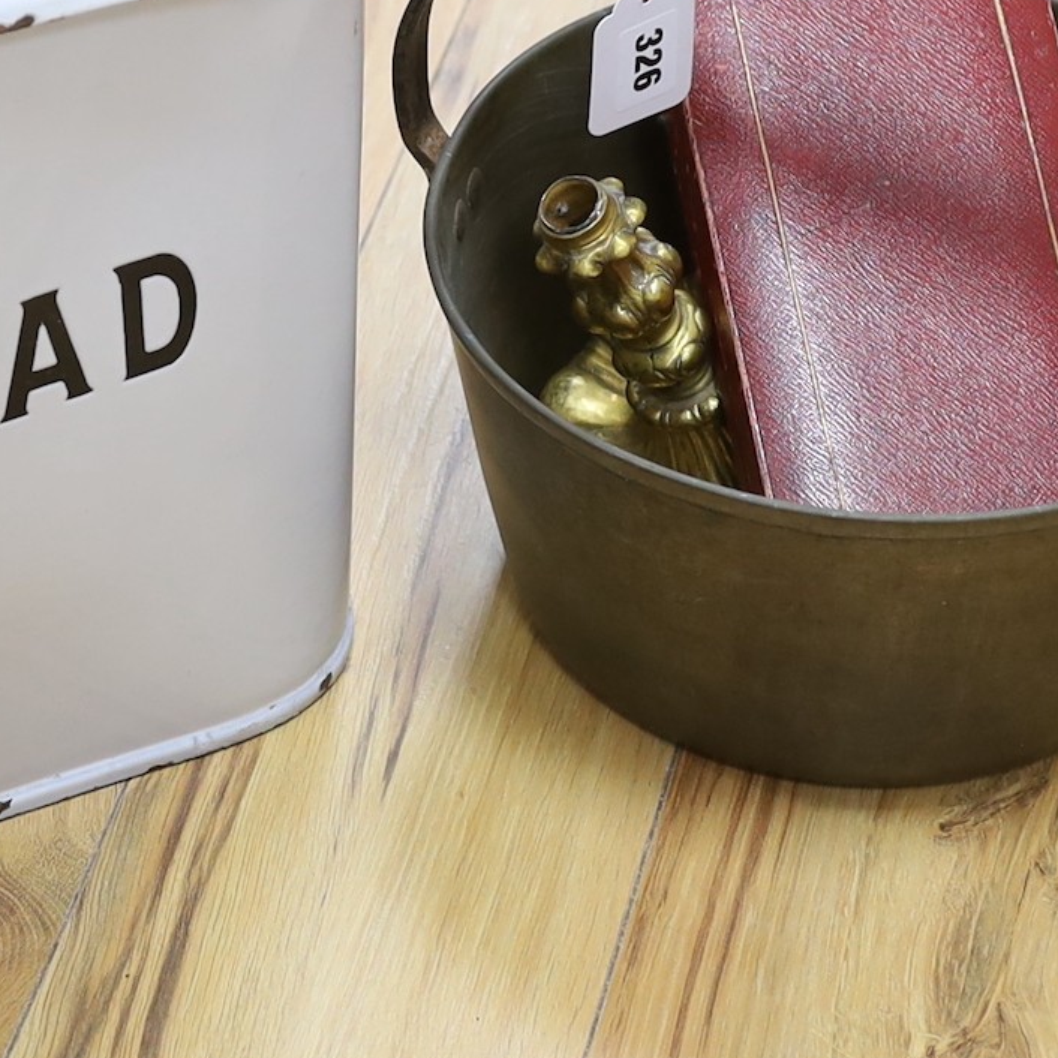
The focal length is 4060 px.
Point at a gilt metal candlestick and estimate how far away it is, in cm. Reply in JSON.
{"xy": [633, 334], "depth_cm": 114.2}
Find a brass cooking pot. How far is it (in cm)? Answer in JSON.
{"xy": [919, 591], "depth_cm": 106.2}
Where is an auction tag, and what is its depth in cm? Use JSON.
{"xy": [640, 54], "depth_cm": 111.0}
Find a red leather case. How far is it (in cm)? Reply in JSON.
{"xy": [871, 77], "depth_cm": 115.8}
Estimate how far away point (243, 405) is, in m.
1.087
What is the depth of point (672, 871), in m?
1.139
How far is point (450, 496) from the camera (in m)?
1.255
